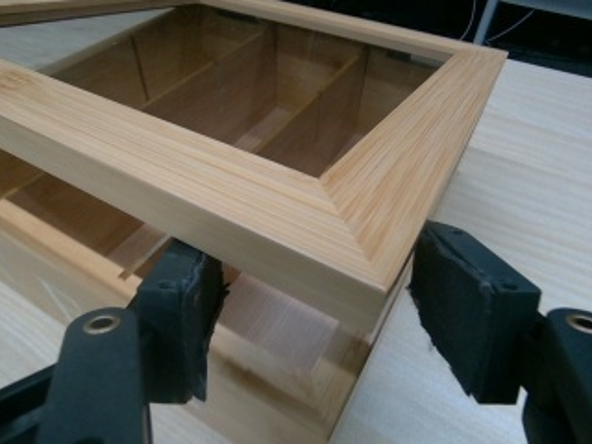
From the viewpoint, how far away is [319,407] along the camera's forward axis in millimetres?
88

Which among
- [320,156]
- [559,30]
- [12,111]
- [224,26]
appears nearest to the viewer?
[12,111]

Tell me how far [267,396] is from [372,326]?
36mm

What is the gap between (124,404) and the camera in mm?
48

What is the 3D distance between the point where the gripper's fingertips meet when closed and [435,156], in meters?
0.042

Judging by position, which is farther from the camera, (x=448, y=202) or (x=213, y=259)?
(x=448, y=202)

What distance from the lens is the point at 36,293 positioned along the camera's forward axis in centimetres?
18.5

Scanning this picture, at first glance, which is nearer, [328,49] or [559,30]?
[328,49]

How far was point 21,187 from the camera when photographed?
163 mm

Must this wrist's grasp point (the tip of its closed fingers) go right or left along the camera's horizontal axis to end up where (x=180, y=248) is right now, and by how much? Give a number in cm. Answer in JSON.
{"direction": "left", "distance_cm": 3.1}

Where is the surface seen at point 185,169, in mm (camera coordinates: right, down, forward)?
(-24, -12, 88)

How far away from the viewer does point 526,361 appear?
68 millimetres

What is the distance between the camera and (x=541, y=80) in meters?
0.399

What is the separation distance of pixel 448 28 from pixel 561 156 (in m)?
2.108

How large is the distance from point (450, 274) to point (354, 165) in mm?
35

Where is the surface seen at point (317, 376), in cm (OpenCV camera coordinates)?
(0.5, 3.6, 9.3)

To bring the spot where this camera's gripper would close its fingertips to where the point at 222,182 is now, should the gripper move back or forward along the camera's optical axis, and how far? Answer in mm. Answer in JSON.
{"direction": "back", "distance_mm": 27}

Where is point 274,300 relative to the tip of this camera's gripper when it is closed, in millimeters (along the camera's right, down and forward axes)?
(-17, 35, 98)

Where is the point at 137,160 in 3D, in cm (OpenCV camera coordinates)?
(-3.5, -1.4, 8.9)

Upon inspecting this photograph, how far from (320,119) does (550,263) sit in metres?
0.159

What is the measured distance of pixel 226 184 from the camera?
86mm

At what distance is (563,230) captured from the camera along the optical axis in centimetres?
25.9

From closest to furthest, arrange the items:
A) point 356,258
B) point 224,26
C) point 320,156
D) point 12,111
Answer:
point 356,258 → point 12,111 → point 320,156 → point 224,26

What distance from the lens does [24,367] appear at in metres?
0.185

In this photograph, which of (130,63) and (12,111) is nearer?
(12,111)

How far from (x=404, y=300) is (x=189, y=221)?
0.535ft
